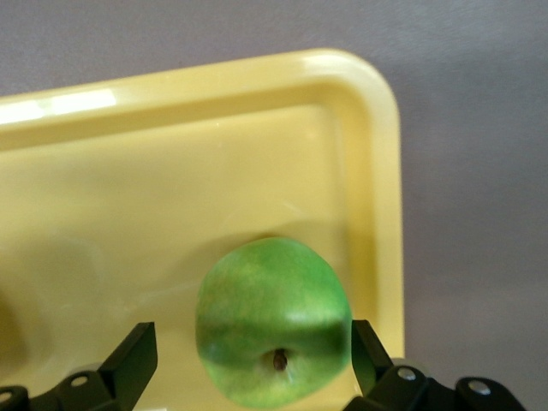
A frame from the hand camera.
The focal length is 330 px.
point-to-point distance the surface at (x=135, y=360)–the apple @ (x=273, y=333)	5.4 centimetres.
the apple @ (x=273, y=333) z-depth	13.6 centimetres.
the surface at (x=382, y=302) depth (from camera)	18.3 centimetres.
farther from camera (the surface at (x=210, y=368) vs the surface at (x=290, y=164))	The surface at (x=290, y=164).
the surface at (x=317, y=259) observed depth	16.2 centimetres.
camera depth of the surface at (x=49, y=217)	18.8 centimetres.
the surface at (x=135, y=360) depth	12.6 centimetres.
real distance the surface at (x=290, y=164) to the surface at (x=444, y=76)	9.5 centimetres.
